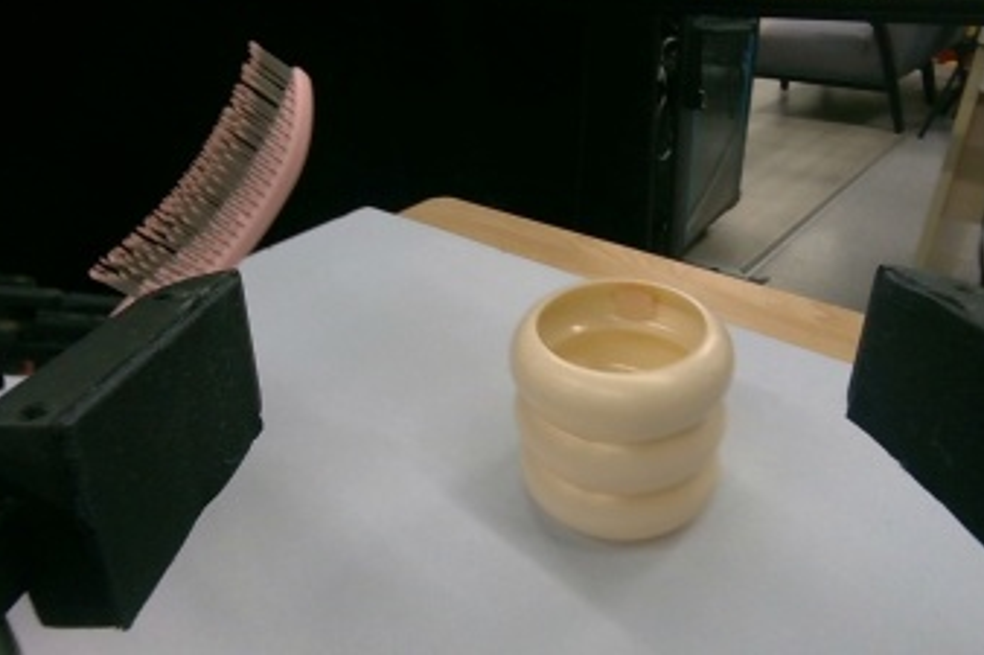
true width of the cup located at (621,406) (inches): 3.8
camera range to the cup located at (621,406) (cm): 26.1
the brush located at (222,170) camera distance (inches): 10.5
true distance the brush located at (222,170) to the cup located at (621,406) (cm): 19.4
